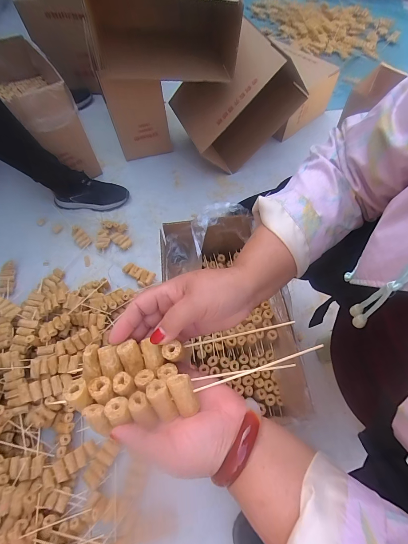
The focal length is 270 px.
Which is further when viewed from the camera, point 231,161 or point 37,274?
point 231,161

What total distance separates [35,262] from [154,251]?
0.37 meters

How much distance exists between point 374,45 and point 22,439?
2366mm

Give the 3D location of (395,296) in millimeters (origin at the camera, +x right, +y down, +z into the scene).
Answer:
(158, 20, 211)

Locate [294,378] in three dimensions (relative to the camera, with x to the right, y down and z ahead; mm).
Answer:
(170, 195, 495)

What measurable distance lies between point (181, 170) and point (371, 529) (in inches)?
41.92

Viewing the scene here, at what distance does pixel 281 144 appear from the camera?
1120 millimetres

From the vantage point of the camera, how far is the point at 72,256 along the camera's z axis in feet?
2.97

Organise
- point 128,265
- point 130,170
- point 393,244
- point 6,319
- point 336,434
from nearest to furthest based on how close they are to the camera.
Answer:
point 393,244, point 336,434, point 6,319, point 128,265, point 130,170

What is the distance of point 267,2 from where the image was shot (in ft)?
5.39

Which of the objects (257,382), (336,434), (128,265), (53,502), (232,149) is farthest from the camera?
(232,149)

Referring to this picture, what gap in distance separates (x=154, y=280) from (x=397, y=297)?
0.68m

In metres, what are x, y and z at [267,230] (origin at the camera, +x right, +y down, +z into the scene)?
(0.072, -0.047, 0.294)

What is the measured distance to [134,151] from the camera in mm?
1068

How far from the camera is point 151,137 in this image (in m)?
1.01

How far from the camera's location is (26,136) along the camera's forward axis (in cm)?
74.4

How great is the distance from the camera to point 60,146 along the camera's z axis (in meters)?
0.88

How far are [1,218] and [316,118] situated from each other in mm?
1326

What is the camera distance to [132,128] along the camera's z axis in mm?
960

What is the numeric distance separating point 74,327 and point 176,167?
691 millimetres

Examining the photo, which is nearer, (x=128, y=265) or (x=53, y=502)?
(x=53, y=502)

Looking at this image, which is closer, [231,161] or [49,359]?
[49,359]

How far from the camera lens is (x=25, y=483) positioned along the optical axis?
571mm
